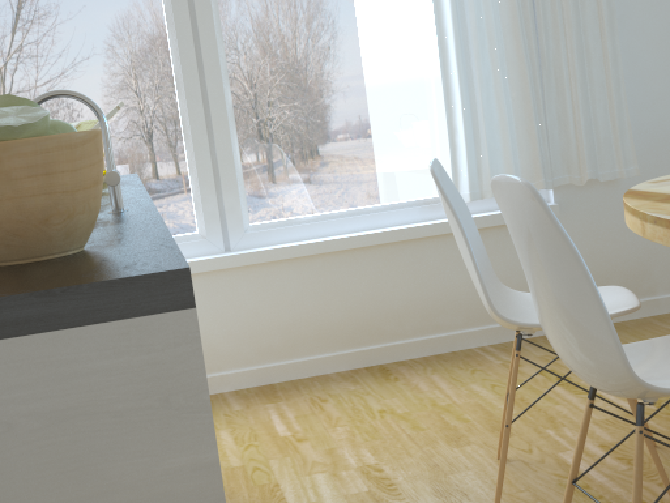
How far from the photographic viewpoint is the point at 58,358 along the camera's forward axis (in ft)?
3.59

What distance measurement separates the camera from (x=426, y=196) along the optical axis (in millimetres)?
4785

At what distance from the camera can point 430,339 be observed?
15.6 feet

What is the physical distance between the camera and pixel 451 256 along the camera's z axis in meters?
4.73

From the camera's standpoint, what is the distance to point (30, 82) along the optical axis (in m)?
4.45

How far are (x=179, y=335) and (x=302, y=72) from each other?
361cm

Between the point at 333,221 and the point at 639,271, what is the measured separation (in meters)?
1.33

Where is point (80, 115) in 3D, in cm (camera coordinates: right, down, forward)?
(-98, -53, 449)

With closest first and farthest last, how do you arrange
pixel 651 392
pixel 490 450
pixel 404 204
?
pixel 651 392 → pixel 490 450 → pixel 404 204

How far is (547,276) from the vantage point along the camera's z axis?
87.4 inches

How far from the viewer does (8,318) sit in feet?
3.55

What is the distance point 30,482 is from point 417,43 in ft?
12.5

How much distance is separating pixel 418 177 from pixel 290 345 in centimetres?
87

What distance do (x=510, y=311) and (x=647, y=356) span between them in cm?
68

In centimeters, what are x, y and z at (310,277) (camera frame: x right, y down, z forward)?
(-10, 10, 463)

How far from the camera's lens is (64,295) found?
1.09 m

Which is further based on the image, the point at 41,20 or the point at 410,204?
the point at 410,204

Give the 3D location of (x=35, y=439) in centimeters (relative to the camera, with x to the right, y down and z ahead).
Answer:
(-28, 18, 110)

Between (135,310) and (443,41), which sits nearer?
(135,310)

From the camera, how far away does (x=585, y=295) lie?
2132 millimetres

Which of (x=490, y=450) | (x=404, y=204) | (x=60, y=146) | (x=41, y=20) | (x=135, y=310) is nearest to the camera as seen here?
(x=135, y=310)

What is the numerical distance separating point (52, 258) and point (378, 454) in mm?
2329

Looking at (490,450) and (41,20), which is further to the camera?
(41,20)
